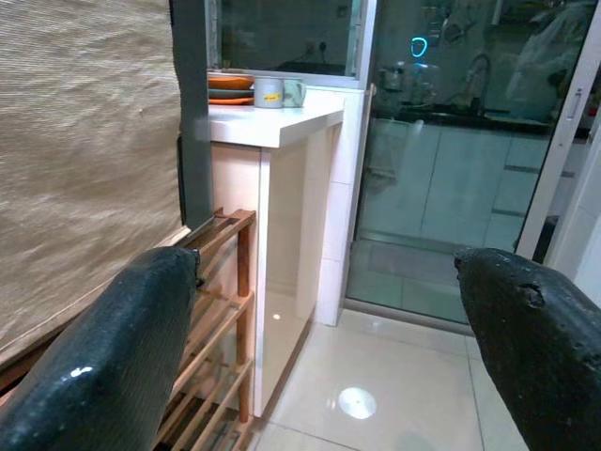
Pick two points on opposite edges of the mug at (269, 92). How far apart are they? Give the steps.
True span ~ 7.3 cm
Edge pixels: (254, 92), (283, 92)
Apparent span = 283 - 254 = 29 px
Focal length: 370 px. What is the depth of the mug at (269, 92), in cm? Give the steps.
Depth = focal length * true span / apparent span = 370 * 7.3 / 29 = 93.1 cm
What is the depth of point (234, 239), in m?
0.70
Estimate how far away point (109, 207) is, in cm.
37.6
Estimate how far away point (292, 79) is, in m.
1.00
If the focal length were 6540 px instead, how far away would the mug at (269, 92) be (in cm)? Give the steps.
Depth = focal length * true span / apparent span = 6540 * 7.3 / 29 = 1646.3 cm
